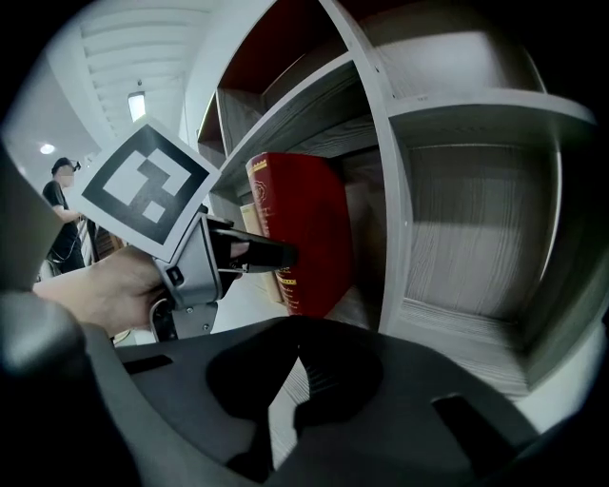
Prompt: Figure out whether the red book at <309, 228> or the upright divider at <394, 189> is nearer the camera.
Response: The upright divider.

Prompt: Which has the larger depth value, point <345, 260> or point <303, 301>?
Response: Point <345, 260>.

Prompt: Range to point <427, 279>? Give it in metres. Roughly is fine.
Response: 0.21 m.

